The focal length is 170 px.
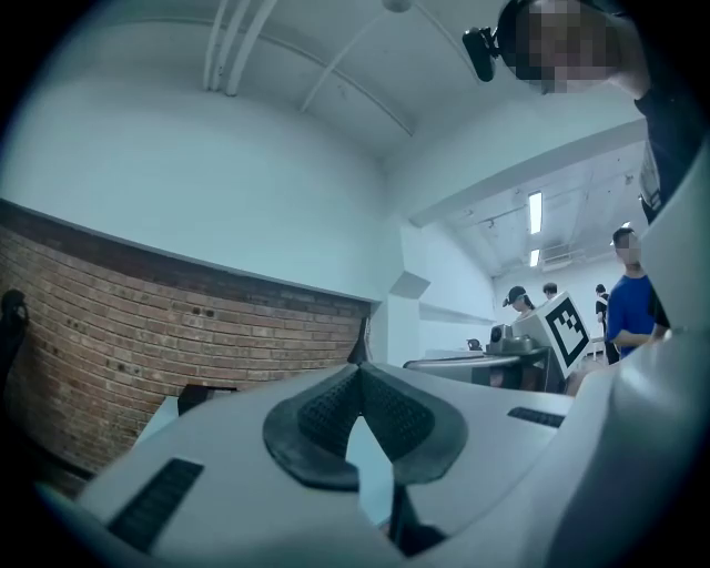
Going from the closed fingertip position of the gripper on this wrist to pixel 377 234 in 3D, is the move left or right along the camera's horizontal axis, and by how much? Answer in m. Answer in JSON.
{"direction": "right", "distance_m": 0.163}

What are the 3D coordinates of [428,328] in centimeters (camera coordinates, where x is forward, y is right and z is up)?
(187.1, 84.5, -56.0)

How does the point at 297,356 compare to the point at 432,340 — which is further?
the point at 432,340

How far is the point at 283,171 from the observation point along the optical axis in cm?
93.7

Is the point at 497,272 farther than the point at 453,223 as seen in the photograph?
Yes

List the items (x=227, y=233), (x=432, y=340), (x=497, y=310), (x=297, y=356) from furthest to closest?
1. (x=497, y=310)
2. (x=432, y=340)
3. (x=297, y=356)
4. (x=227, y=233)

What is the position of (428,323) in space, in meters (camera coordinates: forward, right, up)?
(1.889, 0.850, -0.497)

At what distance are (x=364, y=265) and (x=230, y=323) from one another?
919mm

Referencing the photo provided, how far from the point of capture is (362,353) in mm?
850

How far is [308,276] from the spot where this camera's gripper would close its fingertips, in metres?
0.868

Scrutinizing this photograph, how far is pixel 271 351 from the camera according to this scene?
83.0cm

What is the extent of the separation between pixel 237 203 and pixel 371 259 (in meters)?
0.950

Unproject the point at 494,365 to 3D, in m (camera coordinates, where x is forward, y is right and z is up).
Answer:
(0.103, 0.108, -0.067)

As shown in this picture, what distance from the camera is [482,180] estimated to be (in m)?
0.928

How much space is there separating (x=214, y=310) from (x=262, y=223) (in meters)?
0.515

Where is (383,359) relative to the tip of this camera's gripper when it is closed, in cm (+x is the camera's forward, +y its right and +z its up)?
(102.4, 17.6, -50.8)

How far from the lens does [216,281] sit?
723 millimetres

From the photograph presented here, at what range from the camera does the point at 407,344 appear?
125.8 centimetres

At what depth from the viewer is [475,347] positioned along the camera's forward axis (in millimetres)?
2356

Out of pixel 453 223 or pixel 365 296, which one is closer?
pixel 365 296

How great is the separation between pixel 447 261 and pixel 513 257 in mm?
3134

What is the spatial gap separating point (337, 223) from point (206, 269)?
853 millimetres

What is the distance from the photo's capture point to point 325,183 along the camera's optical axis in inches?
45.05

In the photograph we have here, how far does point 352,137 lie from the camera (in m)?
1.503

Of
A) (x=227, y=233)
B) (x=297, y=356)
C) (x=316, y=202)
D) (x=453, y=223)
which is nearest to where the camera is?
(x=227, y=233)

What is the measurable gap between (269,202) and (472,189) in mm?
1389

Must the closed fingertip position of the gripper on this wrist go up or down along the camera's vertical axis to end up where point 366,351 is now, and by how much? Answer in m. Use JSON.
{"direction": "down", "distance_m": 0.320}
